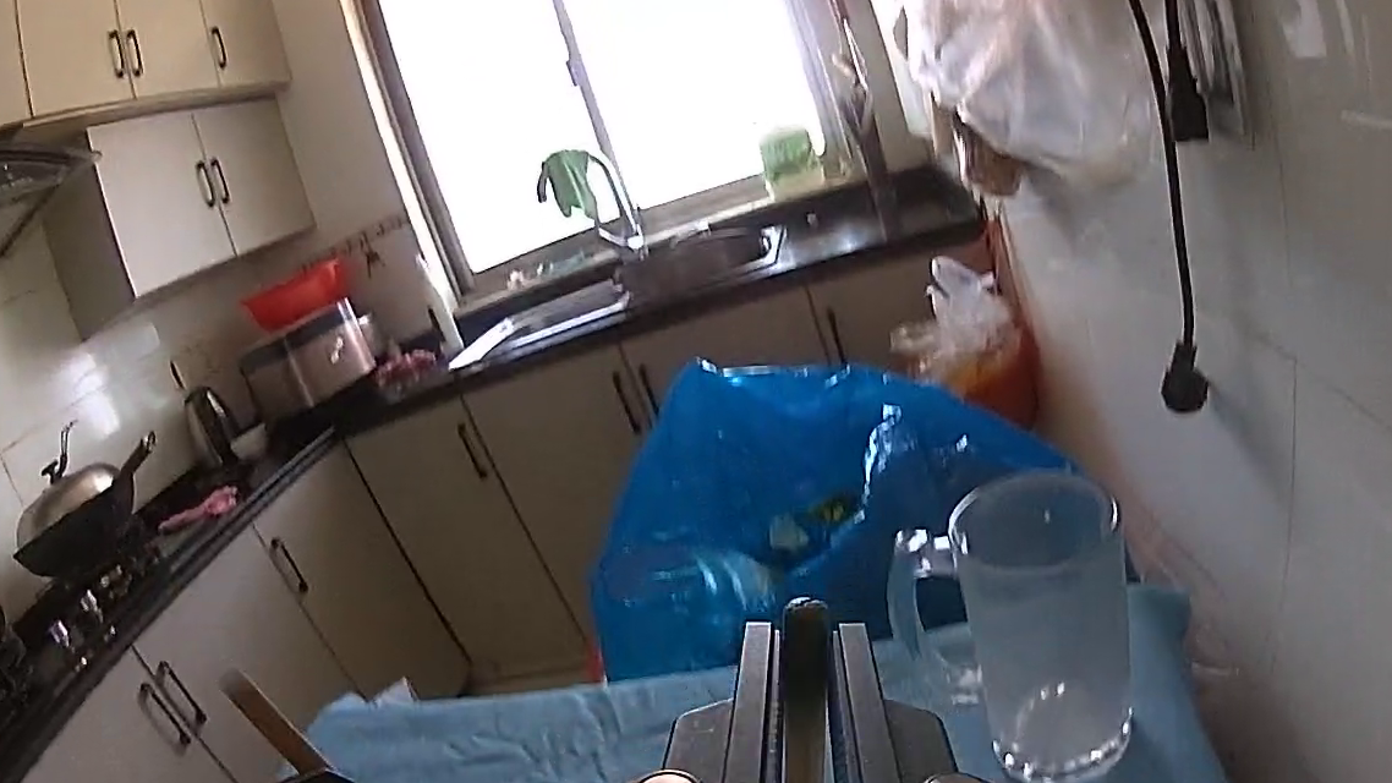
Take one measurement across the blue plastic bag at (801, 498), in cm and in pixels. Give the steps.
True span ≈ 43.5 cm
Opposite edges: (609, 531), (1061, 455)
Span in pixels = √((1061 − 609)² + (531 − 455)²) = 458 px
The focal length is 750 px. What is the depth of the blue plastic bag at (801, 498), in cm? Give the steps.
Distance = focal length × true span ÷ span in pixels = 750 × 43.5 ÷ 458 = 71.2 cm
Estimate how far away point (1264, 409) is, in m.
0.420
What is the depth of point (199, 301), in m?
1.591
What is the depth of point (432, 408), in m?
1.456
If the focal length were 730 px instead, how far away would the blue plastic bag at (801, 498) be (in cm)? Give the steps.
Distance = focal length × true span ÷ span in pixels = 730 × 43.5 ÷ 458 = 69.3 cm
